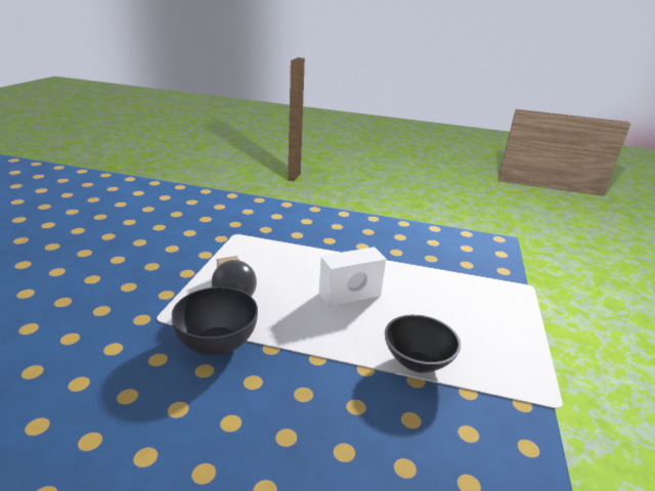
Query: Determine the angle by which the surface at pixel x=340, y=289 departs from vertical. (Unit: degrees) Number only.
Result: 0
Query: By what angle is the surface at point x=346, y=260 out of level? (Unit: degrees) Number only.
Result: 1
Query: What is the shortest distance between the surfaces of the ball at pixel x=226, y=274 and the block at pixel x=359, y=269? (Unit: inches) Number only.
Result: 3.2
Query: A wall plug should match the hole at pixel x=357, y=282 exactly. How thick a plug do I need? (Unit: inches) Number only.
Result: 1.1
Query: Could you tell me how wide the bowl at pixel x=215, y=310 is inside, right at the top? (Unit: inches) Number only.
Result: 3.5
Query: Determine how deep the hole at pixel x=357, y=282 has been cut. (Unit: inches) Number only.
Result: 0.3
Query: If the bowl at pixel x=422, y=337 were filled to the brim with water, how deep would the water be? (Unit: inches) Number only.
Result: 1.3
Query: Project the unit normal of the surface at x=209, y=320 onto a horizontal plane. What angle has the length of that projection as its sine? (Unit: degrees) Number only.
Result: 44
